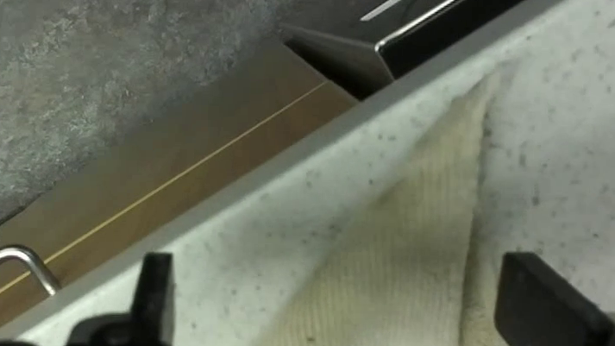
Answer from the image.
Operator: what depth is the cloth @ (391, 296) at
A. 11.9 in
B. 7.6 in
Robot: B
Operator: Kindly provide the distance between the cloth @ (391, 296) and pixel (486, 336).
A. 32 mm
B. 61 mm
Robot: A
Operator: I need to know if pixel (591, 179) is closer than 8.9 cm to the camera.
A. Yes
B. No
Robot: B
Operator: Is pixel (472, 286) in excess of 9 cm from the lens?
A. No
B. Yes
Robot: B
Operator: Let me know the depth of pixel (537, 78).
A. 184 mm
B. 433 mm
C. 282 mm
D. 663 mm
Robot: A
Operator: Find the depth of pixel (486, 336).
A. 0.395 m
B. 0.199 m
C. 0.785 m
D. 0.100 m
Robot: B
